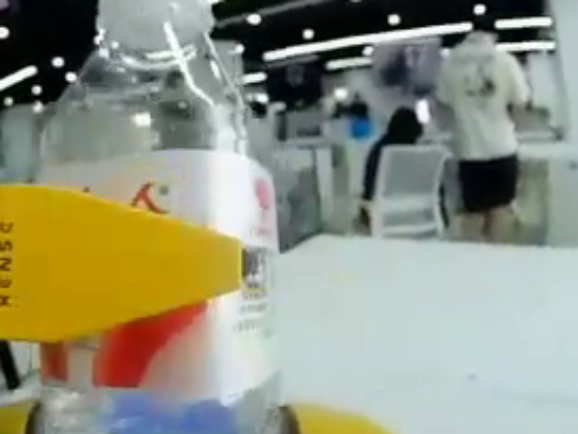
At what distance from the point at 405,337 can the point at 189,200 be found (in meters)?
0.605

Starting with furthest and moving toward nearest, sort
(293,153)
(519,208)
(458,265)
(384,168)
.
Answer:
(293,153) → (519,208) → (384,168) → (458,265)

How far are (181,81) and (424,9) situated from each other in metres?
6.023

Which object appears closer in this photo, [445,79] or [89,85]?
[89,85]

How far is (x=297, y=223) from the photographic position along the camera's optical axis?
351.0cm

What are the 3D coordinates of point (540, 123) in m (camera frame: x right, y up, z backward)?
(3.088, 1.039, -4.688)

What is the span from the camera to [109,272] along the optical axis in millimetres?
63

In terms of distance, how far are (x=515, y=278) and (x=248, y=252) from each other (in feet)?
2.770

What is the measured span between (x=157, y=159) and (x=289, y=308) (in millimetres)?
712

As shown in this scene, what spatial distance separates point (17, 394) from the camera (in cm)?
47.8

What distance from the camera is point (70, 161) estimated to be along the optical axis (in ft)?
0.264

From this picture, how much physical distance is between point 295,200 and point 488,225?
5.045 feet

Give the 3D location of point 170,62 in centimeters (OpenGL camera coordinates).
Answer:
(-2.5, 3.4, -9.1)

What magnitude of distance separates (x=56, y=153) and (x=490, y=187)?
2824mm

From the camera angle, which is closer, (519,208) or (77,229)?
(77,229)

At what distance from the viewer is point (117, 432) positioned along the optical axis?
0.075 m

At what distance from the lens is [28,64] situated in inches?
176.75

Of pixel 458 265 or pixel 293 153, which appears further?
pixel 293 153

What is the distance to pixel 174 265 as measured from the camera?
6.8cm

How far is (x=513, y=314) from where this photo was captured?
0.649 metres

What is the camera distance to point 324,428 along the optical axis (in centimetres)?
9.2

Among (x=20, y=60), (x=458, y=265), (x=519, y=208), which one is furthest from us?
(x=20, y=60)

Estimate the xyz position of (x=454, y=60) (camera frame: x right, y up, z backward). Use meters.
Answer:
(1.063, 0.921, -2.524)
